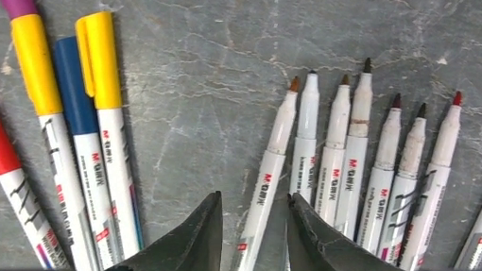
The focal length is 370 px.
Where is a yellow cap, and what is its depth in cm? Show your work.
Position in the image: (28, 37)
Endpoints: (24, 16), (48, 113)
Apparent size = sqrt((48 - 24)^2 + (113 - 16)^2) = 100 px
Physical size: about 4.1 cm
Depth = focal length * physical size / apparent size = 370 * 4.1 / 100 = 15.2 cm
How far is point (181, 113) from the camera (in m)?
0.172
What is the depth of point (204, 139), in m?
0.175
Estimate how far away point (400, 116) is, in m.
0.177
